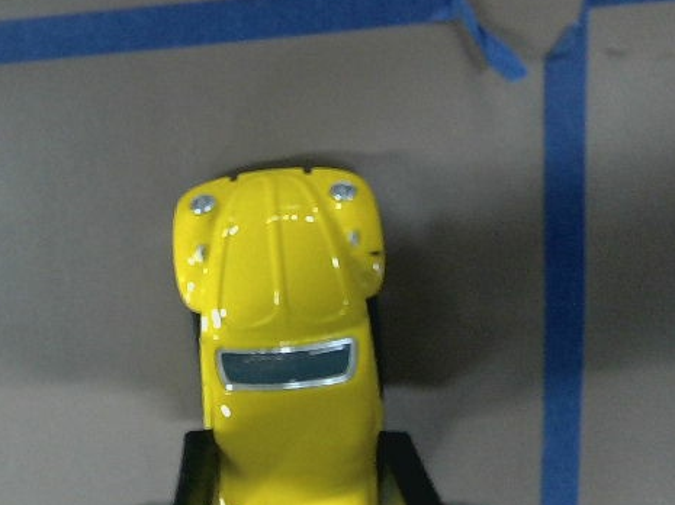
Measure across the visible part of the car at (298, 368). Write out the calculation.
True span ~ 3.9 cm
Endpoints: (201, 371), (376, 366)
Span in pixels = sqrt((376 - 201)**2 + (371 - 366)**2) = 175 px
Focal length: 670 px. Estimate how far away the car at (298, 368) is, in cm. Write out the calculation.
Distance = focal length * true span / span in pixels = 670 * 3.9 / 175 = 14.9 cm
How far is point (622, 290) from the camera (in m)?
0.172
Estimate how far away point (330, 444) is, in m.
0.147
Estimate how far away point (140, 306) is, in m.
0.177
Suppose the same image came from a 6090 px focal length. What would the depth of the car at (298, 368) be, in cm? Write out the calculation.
Distance = focal length * true span / span in pixels = 6090 * 3.9 / 175 = 135.7 cm
